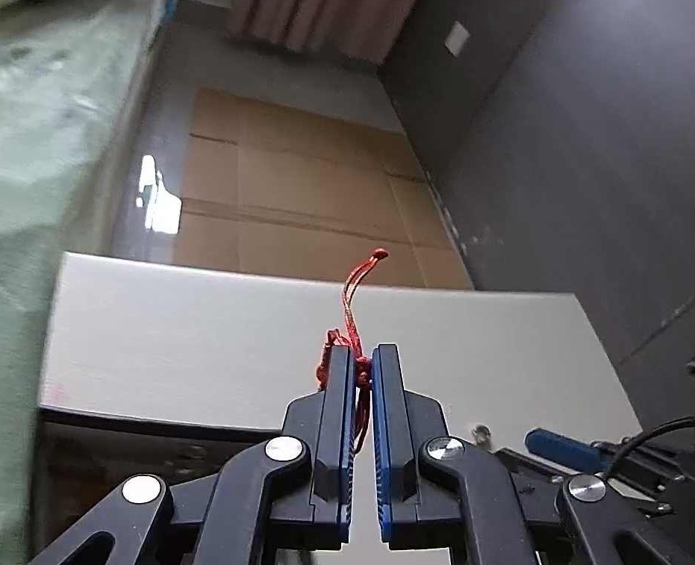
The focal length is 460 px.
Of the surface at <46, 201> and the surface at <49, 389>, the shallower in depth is the surface at <49, 389>.
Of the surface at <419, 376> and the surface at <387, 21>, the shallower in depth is the surface at <419, 376>.
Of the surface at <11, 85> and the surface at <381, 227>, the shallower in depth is the surface at <11, 85>.
